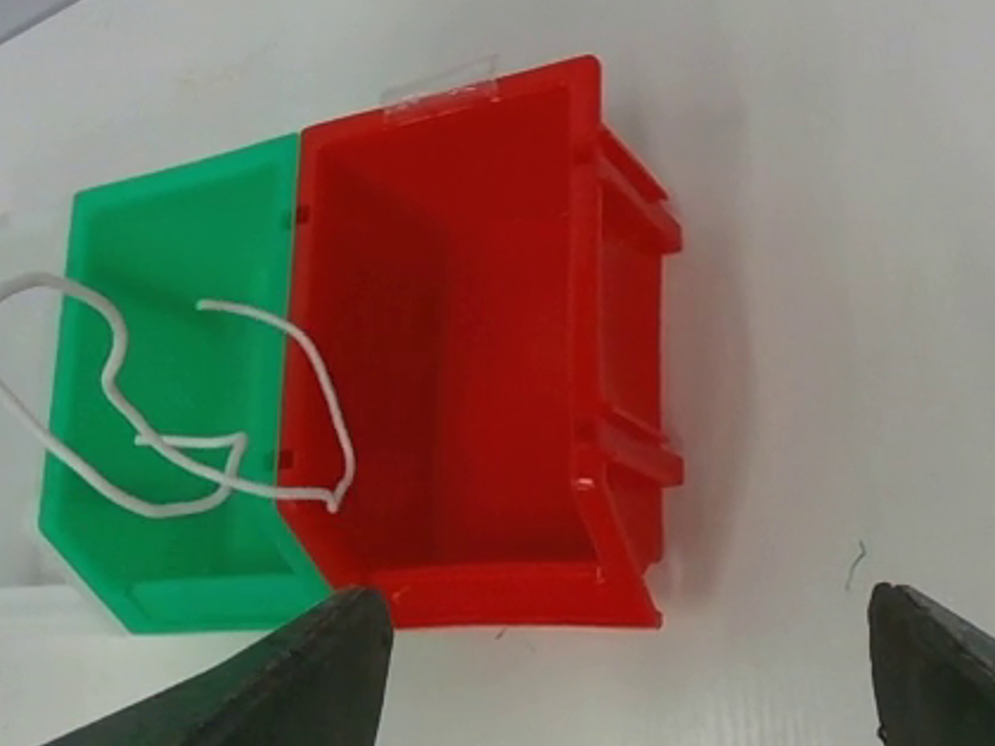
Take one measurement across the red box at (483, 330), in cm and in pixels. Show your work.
Real size ≈ 18.2 cm
Edges: (483, 86), (483, 624)
Size in pixels = 624 − 86 = 538 px
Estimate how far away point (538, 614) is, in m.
0.35
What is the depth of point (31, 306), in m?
0.54
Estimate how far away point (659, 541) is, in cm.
36.2
